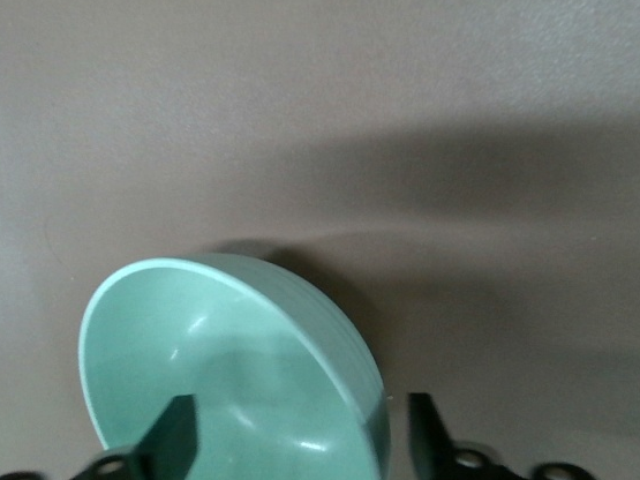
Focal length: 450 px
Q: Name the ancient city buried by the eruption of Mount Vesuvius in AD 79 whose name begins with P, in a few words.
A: Pompeii
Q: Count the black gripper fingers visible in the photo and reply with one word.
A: Two
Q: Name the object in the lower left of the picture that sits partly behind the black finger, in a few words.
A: A mint-green bowl
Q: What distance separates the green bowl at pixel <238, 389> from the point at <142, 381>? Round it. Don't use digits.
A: Four centimetres
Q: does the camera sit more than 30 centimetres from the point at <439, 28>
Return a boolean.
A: False
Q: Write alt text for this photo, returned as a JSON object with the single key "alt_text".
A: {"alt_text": "A pale mint-green bowl tilted on a plain greyish-beige surface, with black gripper fingers at the bottom edge."}
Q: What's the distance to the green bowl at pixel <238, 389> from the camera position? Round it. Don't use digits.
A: Twenty-two centimetres
